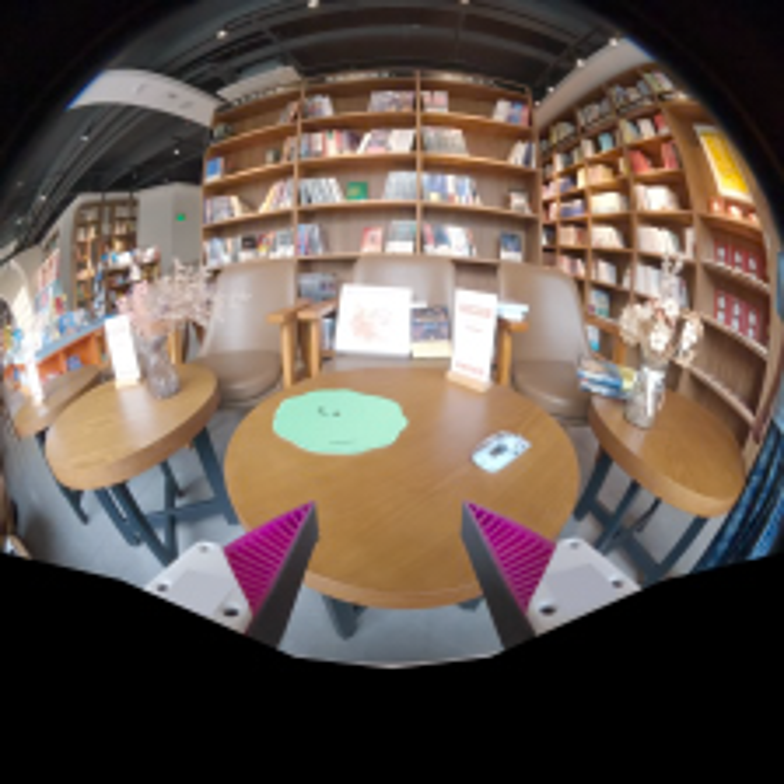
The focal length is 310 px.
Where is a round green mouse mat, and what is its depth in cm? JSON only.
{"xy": [341, 421], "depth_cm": 55.0}
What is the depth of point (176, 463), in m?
1.139
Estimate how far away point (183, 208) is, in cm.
442.7
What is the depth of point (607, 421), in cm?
55.5
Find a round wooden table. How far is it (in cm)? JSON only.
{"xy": [379, 509], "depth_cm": 36.2}
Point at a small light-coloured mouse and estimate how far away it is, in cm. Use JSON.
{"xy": [498, 453], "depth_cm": 45.4}
